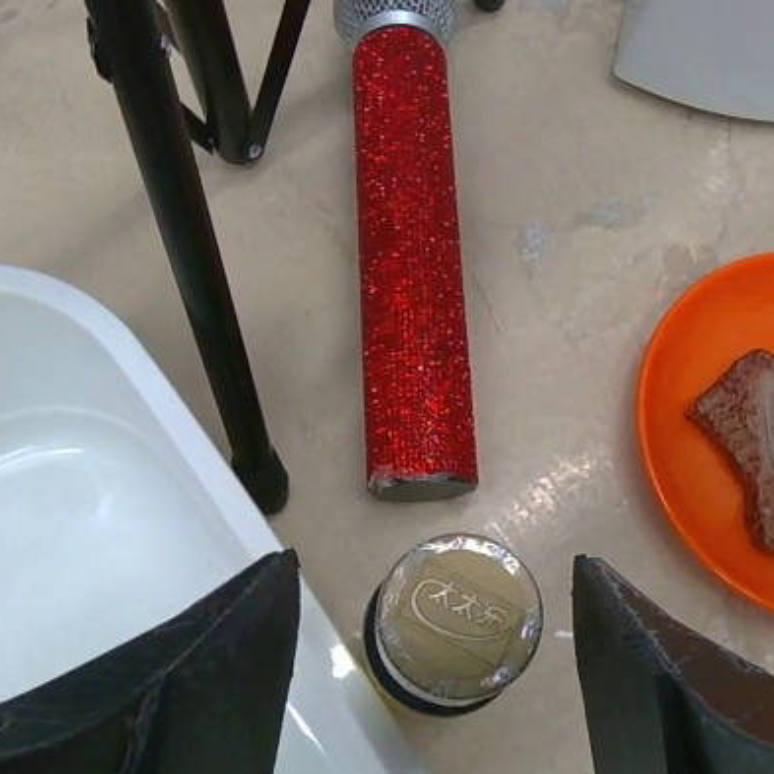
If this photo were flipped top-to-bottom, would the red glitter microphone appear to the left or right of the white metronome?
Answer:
left
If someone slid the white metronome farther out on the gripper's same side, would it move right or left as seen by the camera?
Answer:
right
